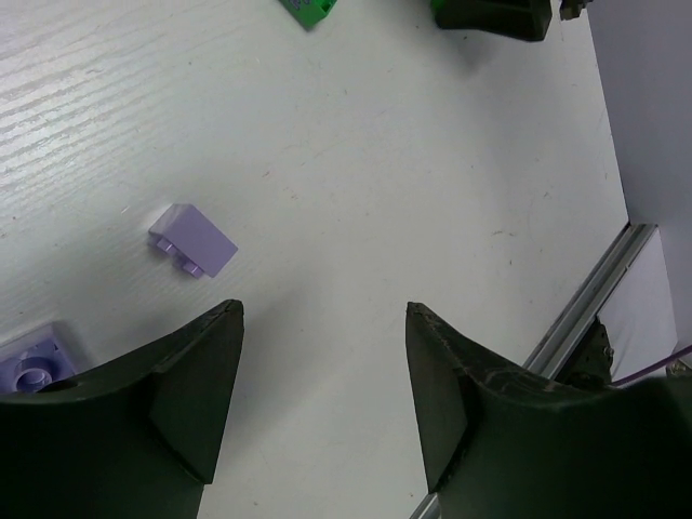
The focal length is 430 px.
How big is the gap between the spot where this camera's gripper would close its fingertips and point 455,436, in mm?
73

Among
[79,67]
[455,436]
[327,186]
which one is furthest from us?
[327,186]

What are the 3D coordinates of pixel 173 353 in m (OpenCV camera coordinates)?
(-0.037, 0.020, 0.095)

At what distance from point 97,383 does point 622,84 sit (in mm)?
604

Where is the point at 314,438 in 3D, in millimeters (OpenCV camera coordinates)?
(-16, 118, 285)

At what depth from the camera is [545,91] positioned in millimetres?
397

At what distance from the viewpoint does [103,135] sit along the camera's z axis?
196mm

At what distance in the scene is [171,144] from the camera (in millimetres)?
213

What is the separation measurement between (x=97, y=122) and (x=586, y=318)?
0.503 metres

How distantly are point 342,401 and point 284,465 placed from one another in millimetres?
55

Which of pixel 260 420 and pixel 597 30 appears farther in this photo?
pixel 597 30

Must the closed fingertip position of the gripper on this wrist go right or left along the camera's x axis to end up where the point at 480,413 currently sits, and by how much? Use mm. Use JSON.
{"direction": "right", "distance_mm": 29}

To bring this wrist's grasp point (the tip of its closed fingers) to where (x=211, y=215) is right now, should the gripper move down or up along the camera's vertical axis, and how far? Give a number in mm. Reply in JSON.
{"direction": "up", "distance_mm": 43}

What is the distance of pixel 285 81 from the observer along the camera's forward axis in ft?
0.806

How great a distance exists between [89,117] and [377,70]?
0.584 feet

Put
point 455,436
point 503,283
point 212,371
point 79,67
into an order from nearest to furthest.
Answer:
point 455,436, point 212,371, point 79,67, point 503,283

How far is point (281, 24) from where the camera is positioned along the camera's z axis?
24.0 cm

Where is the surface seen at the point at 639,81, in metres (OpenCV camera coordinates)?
(0.344, -0.208, 0.479)

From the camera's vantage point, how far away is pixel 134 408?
7.3 cm

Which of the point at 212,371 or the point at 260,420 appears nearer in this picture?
the point at 212,371

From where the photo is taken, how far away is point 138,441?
0.244ft

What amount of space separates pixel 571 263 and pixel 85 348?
45.8 centimetres

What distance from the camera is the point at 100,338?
20.4cm

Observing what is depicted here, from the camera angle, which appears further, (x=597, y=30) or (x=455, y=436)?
(x=597, y=30)

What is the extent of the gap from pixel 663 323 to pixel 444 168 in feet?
1.725

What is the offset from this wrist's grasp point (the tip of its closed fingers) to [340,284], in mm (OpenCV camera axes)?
(7, -3, 134)

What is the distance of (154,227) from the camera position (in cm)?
20.8
